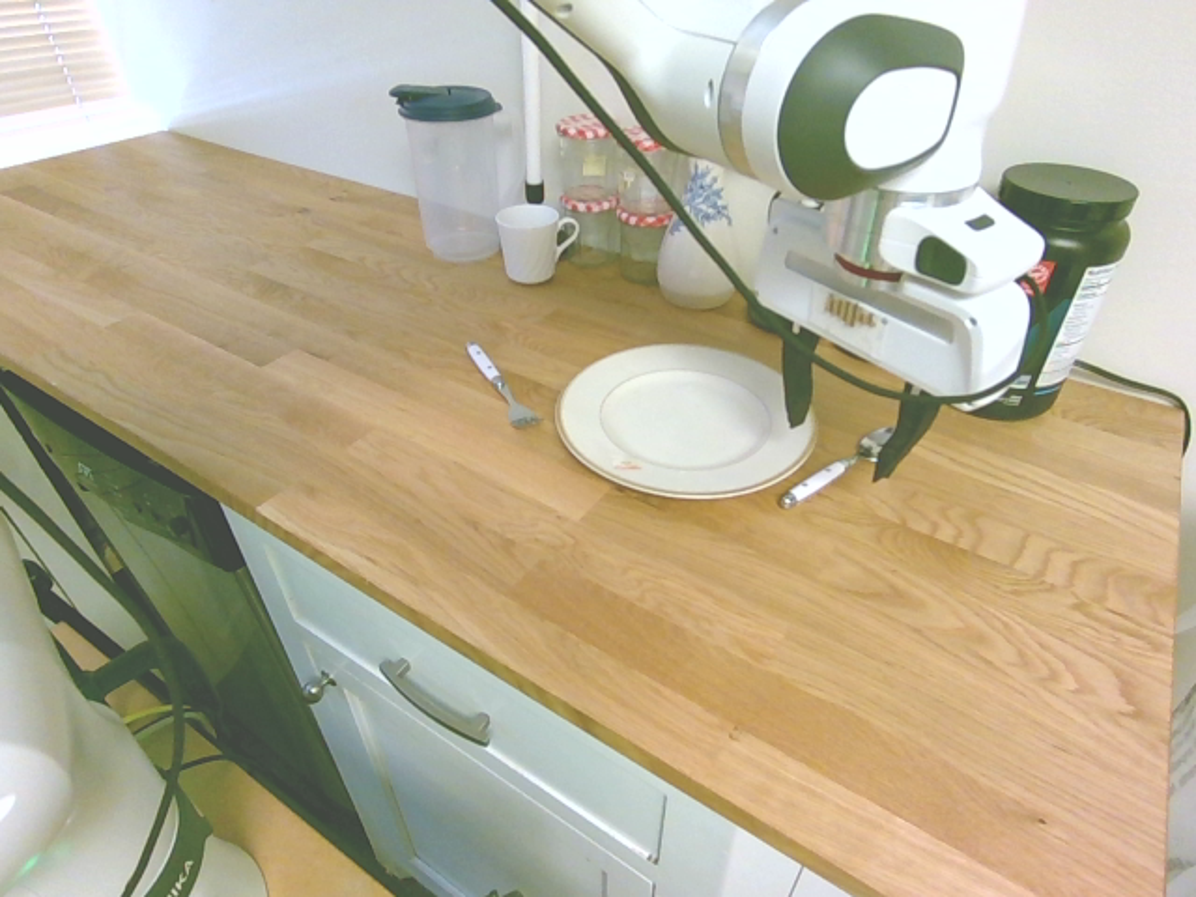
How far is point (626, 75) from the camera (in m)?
0.414
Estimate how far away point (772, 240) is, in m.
0.535
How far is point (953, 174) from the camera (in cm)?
40.9
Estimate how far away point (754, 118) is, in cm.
35.5
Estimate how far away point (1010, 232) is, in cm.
41.6
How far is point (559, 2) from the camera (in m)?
0.360
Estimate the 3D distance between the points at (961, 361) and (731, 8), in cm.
24.1
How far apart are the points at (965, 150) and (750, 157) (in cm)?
13.0
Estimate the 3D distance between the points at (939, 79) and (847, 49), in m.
0.054
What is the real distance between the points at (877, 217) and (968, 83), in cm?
8.3
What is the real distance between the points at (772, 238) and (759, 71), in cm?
19.7
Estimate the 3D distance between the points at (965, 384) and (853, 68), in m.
0.210
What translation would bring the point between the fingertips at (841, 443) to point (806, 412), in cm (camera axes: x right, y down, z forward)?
-2.2, -2.6, 2.1
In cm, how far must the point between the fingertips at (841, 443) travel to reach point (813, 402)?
4.3
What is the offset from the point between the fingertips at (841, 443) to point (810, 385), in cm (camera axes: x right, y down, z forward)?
-2.4, -4.6, 0.4
